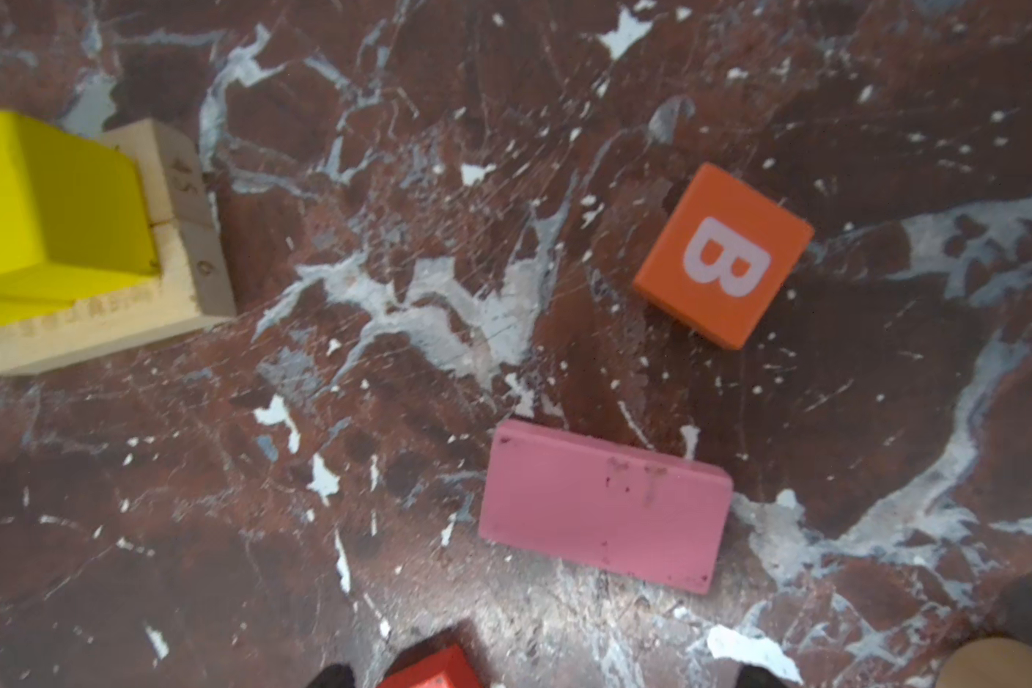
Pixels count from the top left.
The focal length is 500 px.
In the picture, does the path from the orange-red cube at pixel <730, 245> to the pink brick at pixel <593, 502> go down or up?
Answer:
Down
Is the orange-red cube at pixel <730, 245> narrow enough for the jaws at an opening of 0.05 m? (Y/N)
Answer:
Y
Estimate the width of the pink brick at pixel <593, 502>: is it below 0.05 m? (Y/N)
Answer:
Y
